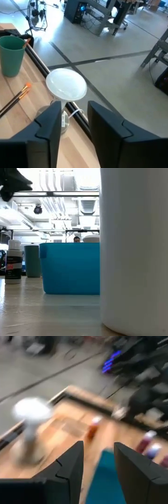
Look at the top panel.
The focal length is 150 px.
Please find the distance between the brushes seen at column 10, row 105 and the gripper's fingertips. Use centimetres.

It measures 38.1cm.

